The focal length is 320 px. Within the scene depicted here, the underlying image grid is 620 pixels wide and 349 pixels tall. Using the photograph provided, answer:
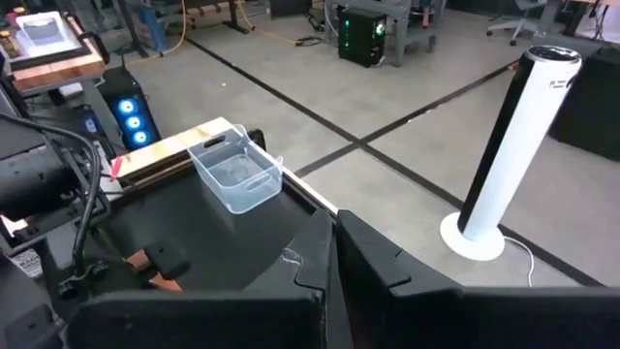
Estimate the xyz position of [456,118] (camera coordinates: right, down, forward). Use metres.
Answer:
(1.176, -0.429, 2.489)

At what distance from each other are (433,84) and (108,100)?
2658 mm

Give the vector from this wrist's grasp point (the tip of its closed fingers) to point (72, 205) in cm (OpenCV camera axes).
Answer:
(-22.8, 1.1, 17.7)

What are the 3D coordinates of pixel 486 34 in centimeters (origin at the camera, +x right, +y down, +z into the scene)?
(229.0, -177.5, 400.6)

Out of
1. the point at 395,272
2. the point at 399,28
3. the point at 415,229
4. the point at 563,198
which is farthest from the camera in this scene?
the point at 399,28

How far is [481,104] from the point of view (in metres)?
2.649

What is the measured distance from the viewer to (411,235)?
5.312ft

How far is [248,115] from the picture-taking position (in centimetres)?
265.0

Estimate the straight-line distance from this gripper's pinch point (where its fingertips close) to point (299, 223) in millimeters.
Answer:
509

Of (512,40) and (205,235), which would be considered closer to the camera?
(205,235)

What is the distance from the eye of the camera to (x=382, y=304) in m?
0.062

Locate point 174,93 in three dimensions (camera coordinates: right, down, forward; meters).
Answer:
(-1.297, -0.769, 3.047)

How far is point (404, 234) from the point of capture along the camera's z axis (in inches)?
64.02

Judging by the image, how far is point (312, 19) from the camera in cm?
460.2

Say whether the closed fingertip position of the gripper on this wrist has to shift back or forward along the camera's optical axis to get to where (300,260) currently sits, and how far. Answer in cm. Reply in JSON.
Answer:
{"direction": "back", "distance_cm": 4.0}

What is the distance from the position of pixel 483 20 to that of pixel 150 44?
180.82 inches

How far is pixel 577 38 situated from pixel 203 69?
3376mm

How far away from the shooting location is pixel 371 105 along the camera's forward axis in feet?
8.902

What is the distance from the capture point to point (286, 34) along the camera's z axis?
433.5cm

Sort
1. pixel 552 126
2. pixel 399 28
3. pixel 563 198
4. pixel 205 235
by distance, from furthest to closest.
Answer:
pixel 399 28 → pixel 552 126 → pixel 563 198 → pixel 205 235

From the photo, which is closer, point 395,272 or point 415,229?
point 395,272

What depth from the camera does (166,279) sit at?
1.269ft

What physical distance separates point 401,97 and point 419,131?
557mm

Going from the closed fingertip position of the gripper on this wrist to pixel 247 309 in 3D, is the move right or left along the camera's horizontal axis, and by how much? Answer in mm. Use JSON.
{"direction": "left", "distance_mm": 17}

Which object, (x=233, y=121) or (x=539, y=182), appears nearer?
(x=539, y=182)

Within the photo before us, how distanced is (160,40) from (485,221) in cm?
411.6

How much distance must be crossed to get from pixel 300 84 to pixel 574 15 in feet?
7.480
